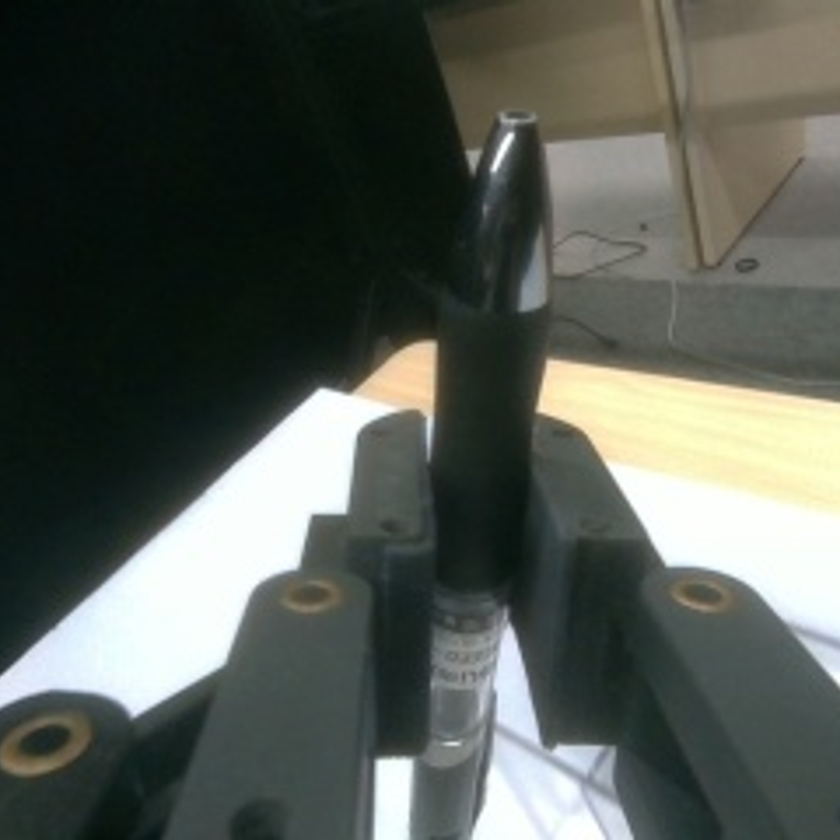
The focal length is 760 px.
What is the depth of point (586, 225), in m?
2.173
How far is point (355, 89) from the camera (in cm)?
125.7
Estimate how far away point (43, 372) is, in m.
1.096
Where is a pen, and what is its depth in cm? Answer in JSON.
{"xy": [495, 302], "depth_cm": 7.8}
